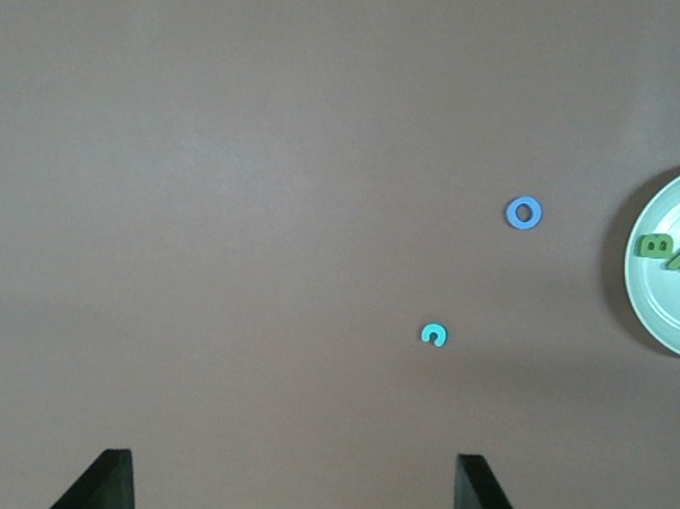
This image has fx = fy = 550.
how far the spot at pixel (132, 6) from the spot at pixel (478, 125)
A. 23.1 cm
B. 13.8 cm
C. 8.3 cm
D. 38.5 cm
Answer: D
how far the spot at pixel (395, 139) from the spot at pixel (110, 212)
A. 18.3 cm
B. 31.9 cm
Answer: B
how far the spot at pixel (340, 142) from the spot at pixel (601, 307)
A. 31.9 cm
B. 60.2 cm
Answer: A
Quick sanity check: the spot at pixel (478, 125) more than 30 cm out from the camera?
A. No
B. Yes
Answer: B
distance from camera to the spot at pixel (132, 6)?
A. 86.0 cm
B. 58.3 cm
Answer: B
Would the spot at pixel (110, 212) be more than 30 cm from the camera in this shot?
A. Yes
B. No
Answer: A
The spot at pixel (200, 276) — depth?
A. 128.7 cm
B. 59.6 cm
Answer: B
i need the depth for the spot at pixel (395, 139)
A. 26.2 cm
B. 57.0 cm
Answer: B
